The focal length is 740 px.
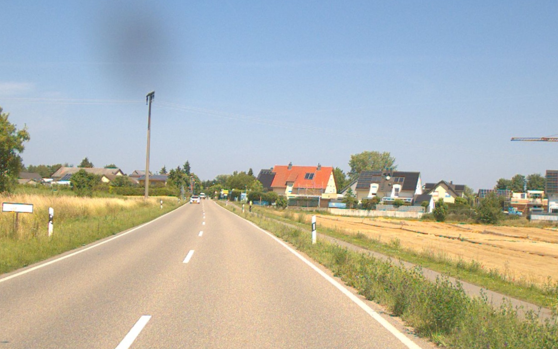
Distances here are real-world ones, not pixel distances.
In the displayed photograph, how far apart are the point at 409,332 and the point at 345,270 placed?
6466 millimetres

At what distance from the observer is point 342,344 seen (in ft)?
25.9

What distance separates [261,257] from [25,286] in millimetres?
7889

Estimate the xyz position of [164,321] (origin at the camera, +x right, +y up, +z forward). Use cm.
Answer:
(-140, -173, 902)

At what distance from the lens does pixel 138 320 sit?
29.6ft

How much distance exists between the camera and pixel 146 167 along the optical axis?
78870 millimetres

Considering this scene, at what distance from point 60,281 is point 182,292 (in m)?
2.54

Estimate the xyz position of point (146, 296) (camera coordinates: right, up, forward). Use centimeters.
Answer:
(-204, -179, 1130)

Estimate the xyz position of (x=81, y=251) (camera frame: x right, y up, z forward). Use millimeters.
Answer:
(-5360, -1994, 19885)

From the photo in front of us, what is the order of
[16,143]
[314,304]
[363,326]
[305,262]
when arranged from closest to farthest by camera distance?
[363,326], [314,304], [305,262], [16,143]

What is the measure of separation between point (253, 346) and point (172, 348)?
32.9 inches

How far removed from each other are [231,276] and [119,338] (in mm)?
6693

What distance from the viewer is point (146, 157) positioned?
78.9 m

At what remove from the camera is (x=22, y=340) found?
778cm

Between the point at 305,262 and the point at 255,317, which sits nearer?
the point at 255,317

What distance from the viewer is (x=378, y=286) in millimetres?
12436

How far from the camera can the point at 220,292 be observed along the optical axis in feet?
39.5

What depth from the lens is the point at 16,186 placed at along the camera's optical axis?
43155 mm

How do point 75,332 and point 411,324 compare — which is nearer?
point 75,332

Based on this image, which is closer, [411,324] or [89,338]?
[89,338]

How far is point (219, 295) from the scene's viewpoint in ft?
38.1

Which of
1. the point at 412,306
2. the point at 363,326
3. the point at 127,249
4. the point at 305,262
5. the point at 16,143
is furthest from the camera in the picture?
the point at 16,143

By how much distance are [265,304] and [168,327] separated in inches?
90.7
